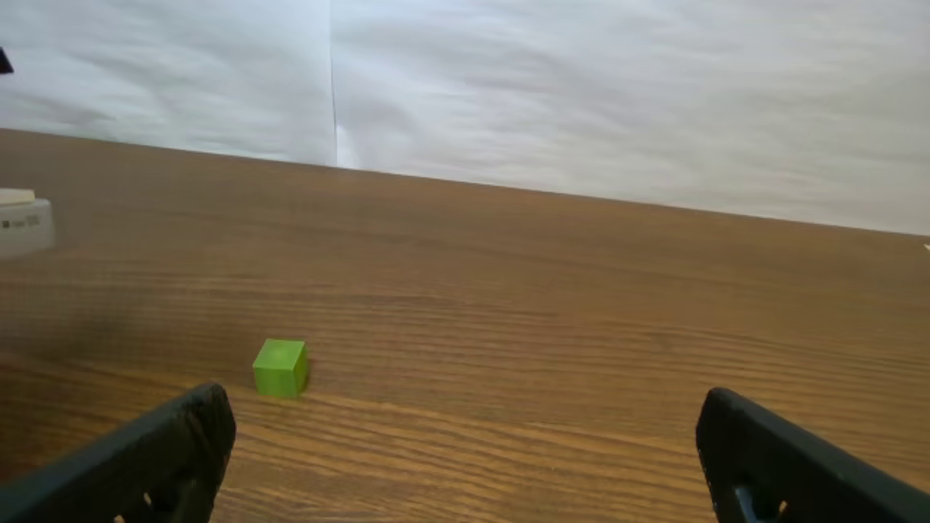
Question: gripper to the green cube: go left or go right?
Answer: left

